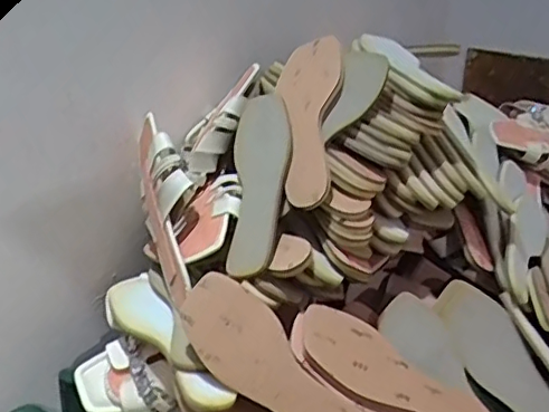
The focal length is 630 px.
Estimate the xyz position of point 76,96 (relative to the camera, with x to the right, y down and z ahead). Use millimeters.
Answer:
(-214, -119, 687)

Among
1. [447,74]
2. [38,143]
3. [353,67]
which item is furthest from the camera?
[447,74]

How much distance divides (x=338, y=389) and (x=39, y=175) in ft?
1.290

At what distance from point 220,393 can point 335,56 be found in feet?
1.312

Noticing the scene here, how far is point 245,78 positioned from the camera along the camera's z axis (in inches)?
31.93

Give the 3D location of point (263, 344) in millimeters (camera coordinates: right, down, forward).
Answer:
(-11, 138, 626)

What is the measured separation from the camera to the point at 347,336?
65.5cm

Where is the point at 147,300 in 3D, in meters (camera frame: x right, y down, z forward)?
(-0.149, 0.111, 0.737)

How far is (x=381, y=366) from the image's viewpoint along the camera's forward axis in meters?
0.649

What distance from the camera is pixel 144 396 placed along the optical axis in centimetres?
69.7

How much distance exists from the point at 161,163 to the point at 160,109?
0.090 metres

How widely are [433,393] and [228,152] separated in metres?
0.361

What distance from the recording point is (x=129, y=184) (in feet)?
2.589

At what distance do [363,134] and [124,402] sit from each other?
40.2 centimetres

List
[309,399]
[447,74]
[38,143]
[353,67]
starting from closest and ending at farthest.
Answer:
1. [309,399]
2. [38,143]
3. [353,67]
4. [447,74]

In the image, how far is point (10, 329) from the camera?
28.62 inches

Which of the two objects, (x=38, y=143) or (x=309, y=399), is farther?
(x=38, y=143)

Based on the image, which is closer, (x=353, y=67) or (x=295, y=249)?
(x=295, y=249)

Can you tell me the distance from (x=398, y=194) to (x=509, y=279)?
0.196 m

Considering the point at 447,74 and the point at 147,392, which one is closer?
the point at 147,392

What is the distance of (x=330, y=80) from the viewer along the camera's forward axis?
28.78 inches

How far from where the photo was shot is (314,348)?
2.062ft

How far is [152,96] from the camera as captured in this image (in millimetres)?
753
